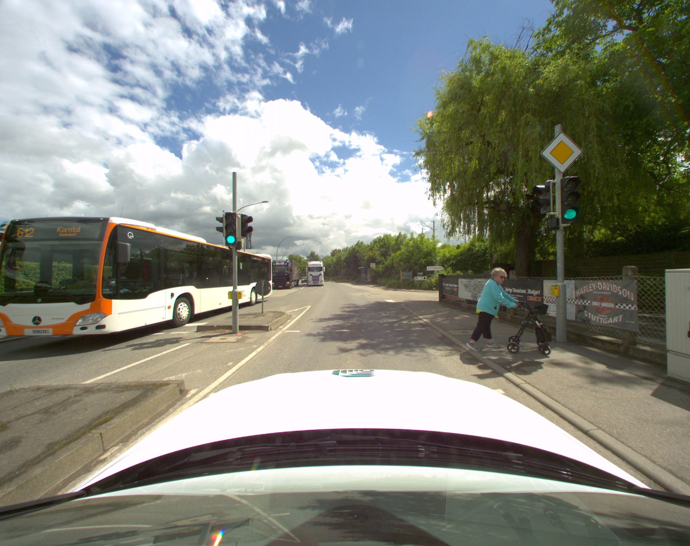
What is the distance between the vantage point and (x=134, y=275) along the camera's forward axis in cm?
678

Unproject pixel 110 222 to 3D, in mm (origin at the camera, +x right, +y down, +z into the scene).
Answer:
(-5700, -1144, 6140)

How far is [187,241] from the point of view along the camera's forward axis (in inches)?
334

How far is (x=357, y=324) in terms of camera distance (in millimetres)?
7947

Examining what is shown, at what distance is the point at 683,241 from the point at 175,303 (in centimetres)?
2132

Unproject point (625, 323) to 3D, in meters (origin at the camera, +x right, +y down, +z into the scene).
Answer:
(4.47, 0.82, 4.18)

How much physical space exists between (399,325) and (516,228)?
39.0 feet

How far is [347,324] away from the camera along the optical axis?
7.90 meters

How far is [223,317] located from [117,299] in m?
4.11

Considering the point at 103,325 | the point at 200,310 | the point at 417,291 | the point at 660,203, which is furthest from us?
the point at 417,291

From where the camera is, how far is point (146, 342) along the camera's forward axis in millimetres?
6223

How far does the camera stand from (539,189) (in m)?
5.11

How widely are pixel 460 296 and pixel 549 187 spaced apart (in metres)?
6.33

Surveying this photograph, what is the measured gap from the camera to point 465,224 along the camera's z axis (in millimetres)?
15698

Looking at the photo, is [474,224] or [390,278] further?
[390,278]

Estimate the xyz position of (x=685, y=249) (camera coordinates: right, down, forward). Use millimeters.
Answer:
(14915, -963, 11481)

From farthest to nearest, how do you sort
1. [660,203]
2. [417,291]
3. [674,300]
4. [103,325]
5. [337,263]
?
[337,263]
[417,291]
[660,203]
[103,325]
[674,300]

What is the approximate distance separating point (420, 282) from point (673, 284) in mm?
26835

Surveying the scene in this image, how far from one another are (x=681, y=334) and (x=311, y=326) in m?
6.98

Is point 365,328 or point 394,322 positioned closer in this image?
point 365,328

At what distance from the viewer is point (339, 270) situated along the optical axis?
2923 inches

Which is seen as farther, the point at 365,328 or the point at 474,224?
the point at 474,224

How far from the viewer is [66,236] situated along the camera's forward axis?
6.02 meters
